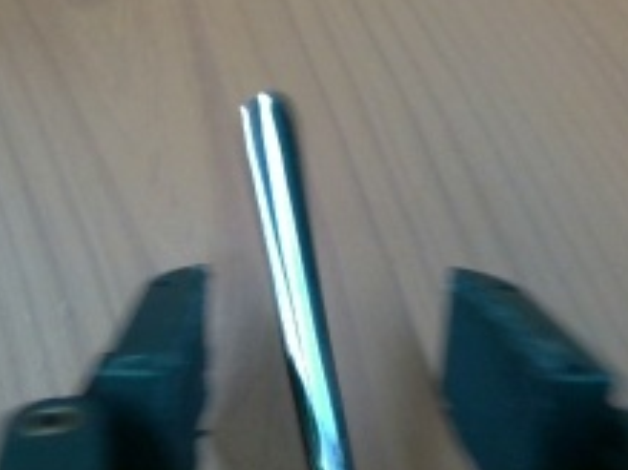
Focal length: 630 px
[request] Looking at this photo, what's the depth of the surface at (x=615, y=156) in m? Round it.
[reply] 0.14
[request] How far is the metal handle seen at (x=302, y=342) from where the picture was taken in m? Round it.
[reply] 0.12
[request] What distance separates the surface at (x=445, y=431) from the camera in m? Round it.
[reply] 0.11
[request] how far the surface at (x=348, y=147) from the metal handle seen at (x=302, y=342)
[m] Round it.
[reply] 0.04
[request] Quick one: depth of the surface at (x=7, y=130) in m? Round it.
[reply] 0.14
